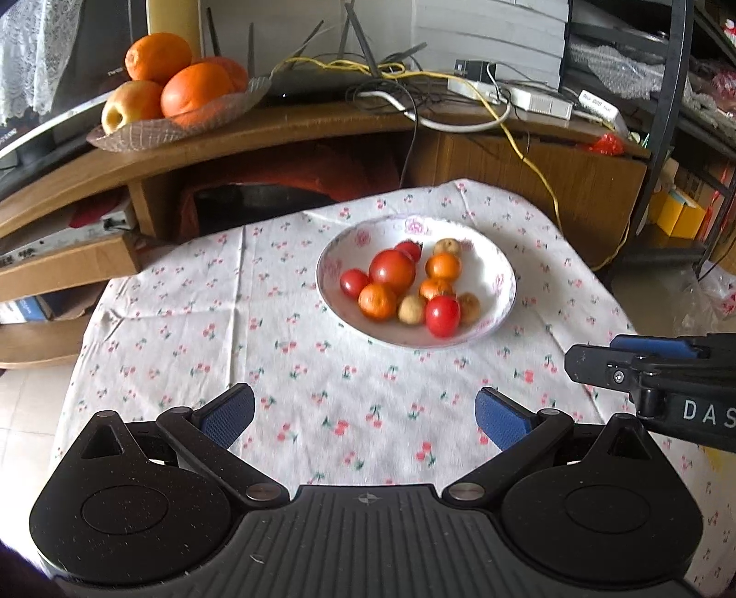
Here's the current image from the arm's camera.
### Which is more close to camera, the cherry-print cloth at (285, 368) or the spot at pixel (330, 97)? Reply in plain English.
Looks like the cherry-print cloth at (285, 368).

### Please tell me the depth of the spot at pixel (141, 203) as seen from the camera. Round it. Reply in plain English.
It's 35 cm away.

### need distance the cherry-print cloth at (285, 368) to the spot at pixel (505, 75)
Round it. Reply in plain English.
Just about 72 cm.

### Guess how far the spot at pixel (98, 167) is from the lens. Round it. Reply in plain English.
Approximately 30 cm.

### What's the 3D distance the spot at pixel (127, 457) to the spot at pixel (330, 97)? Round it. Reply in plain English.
The distance is about 48 cm.

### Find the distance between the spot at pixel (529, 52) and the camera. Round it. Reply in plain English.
Roughly 57 cm.

